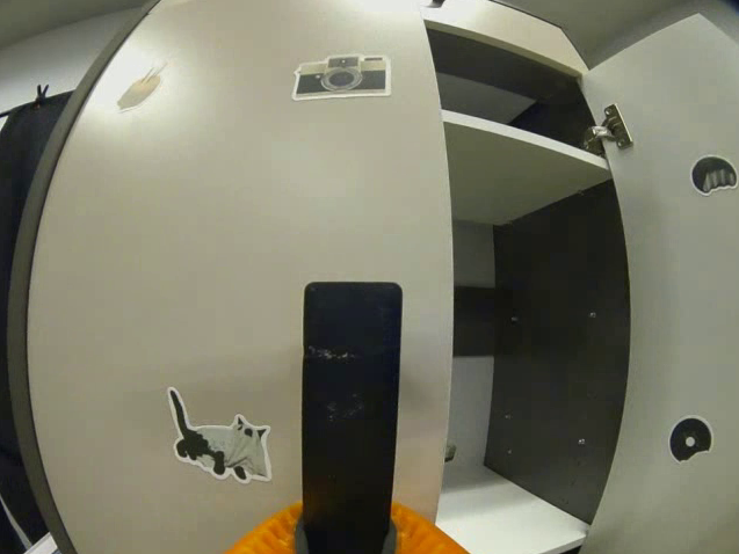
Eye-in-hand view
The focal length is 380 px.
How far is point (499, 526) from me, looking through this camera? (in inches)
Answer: around 12.8 in
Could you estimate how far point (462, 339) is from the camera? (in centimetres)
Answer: around 55.0 cm
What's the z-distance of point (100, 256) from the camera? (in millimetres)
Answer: around 168 mm
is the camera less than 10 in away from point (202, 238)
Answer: yes
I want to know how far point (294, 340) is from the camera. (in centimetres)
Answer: around 17.7 cm
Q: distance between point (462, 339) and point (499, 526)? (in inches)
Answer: around 12.5 in
